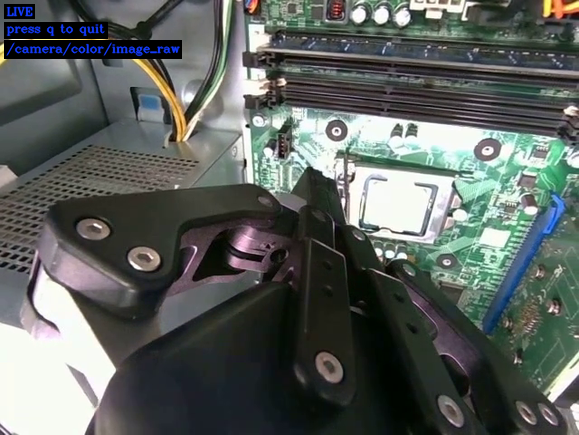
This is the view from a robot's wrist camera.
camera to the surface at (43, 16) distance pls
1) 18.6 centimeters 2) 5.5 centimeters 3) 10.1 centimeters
1
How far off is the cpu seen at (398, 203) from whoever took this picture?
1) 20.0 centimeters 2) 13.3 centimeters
1
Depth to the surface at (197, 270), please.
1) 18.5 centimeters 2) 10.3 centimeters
2
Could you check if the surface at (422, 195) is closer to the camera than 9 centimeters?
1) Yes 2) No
2
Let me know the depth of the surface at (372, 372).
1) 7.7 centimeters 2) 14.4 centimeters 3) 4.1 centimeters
1
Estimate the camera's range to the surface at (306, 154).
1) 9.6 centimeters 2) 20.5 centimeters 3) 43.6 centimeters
2
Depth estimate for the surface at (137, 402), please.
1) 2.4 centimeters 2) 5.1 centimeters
2
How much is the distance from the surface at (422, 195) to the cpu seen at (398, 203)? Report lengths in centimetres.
1.3 centimeters
